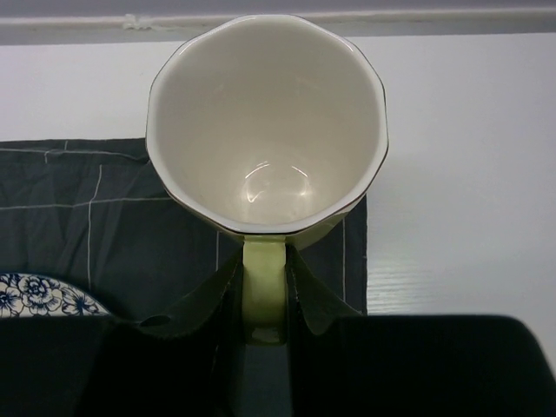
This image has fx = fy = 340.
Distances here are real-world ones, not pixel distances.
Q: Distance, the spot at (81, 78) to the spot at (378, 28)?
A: 27.9 cm
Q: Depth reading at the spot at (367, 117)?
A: 12.7 cm
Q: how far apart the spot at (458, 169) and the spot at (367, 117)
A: 19.2 cm
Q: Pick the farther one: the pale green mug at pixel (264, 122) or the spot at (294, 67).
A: The pale green mug at pixel (264, 122)
